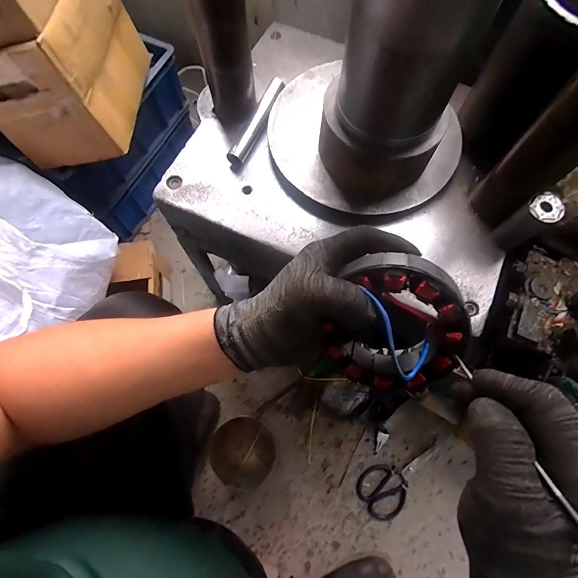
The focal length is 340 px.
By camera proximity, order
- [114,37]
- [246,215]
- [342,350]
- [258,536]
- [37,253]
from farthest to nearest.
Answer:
[258,536], [114,37], [37,253], [246,215], [342,350]

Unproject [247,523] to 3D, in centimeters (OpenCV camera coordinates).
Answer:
(-8.9, 49.5, 71.7)

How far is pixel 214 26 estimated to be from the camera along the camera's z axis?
390 millimetres

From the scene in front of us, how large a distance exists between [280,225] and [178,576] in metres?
0.379

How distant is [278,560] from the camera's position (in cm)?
69.7

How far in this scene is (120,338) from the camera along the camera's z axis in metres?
0.296

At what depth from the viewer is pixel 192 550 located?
1.101 ft

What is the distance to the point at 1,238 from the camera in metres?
0.552

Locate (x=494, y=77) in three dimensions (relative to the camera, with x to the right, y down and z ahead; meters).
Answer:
(0.247, -0.254, 0.407)

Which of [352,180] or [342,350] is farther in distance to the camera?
[352,180]

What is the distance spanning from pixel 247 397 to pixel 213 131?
1.863 ft

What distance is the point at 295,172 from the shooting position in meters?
0.455

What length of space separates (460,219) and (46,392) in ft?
1.639

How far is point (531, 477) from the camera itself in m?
0.178

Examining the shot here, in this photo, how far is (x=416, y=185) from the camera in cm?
44.6

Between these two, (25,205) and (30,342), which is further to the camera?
(25,205)

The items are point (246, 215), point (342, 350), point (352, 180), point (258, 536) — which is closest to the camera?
point (342, 350)

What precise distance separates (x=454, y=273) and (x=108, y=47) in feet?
2.273

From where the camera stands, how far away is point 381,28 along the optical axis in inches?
10.90

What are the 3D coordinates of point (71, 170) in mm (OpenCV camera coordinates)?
(-433, -236, 676)

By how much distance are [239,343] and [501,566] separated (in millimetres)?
205

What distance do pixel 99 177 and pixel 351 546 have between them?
0.952m

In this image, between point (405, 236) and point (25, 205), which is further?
point (25, 205)
